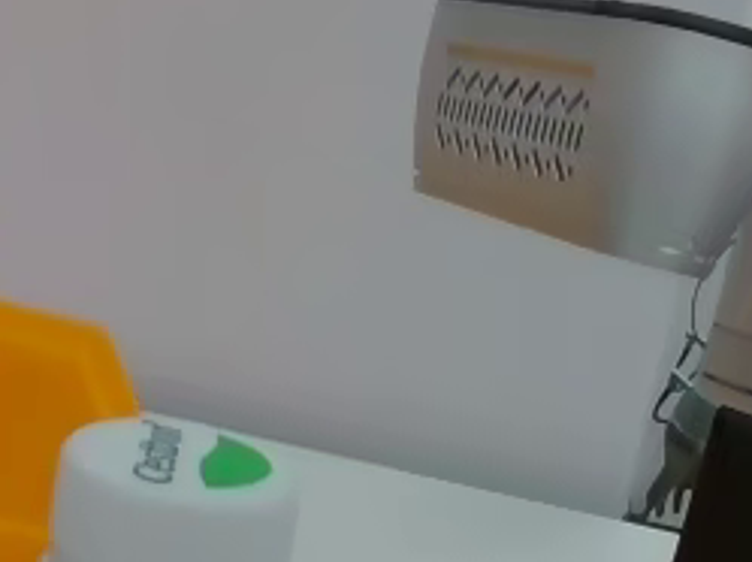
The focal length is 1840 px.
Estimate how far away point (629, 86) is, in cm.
34.3
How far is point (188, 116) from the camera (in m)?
0.814
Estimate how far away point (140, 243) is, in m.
0.838
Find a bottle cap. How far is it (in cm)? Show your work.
Position in the image: (173, 527)
Edges: (56, 503), (292, 539)
Size in the image = √((292 − 56)² + (539 − 503)²) = 239 px
Real size ≈ 3.0 cm
Depth = focal length × real size ÷ size in the image = 1840 × 3.0 ÷ 239 = 23.1 cm
